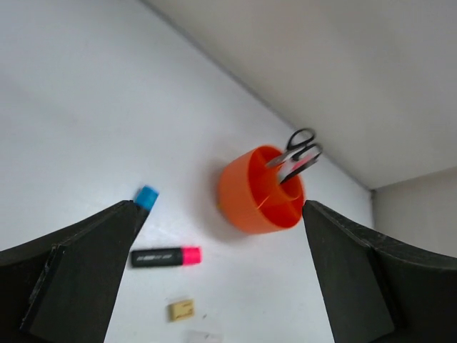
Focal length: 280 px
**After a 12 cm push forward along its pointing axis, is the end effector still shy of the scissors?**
Yep

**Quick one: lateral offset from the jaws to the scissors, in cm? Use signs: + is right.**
12.6

